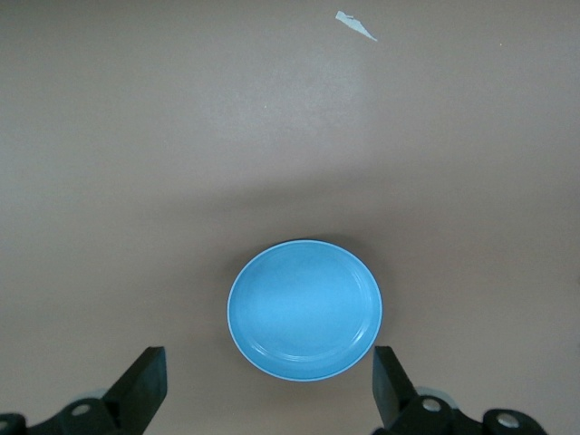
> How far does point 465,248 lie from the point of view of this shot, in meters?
The camera is 0.46 meters from point 465,248.
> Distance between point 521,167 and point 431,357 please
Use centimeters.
About 28 centimeters apart.
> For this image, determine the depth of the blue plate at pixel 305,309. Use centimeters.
Around 47 centimeters.
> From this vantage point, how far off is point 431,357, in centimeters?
The camera is 49 centimeters from point 431,357.
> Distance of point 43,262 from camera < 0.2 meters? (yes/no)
no
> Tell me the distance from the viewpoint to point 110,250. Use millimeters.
457 millimeters, roughly.
